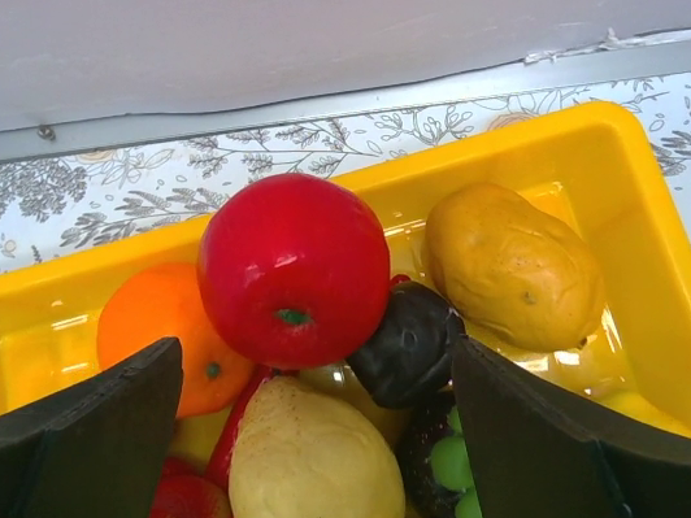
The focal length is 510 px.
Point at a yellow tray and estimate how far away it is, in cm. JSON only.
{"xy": [1, 342], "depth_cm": 29.6}
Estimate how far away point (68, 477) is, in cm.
8.2
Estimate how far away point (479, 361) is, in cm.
12.3
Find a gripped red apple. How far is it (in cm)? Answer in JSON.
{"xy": [292, 265], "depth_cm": 17.2}
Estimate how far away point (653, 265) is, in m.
0.22
